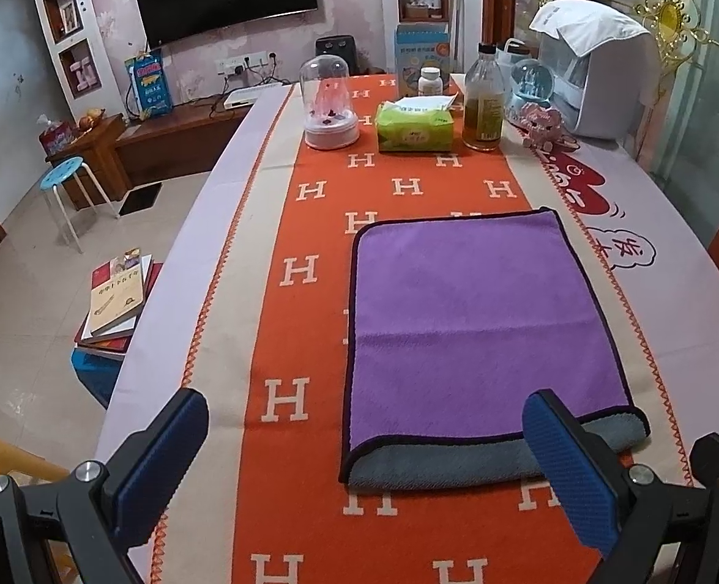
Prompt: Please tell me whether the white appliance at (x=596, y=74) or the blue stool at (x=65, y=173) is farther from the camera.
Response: the blue stool

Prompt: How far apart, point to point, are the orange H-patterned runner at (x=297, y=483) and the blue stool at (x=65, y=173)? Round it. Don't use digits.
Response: two hundred nineteen centimetres

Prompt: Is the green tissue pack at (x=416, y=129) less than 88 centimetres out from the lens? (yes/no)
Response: yes

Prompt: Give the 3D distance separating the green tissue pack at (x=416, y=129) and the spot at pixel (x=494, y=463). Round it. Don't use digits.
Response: fifty-four centimetres

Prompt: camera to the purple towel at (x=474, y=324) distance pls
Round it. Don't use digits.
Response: thirty-nine centimetres

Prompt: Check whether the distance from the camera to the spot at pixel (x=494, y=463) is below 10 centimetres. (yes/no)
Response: no

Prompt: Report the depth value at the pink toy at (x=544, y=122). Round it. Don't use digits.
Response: sixty centimetres

